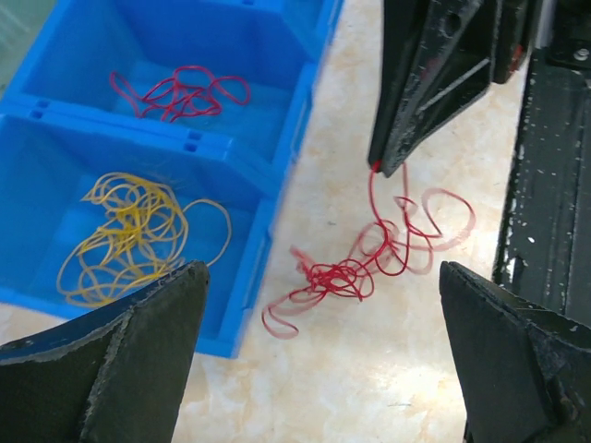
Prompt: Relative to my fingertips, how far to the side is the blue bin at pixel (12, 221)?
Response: About 275 mm left.

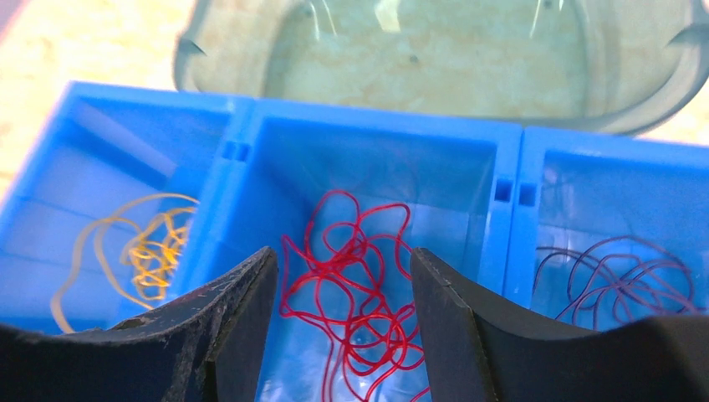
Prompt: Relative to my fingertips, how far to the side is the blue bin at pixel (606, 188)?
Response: About 138 mm right.

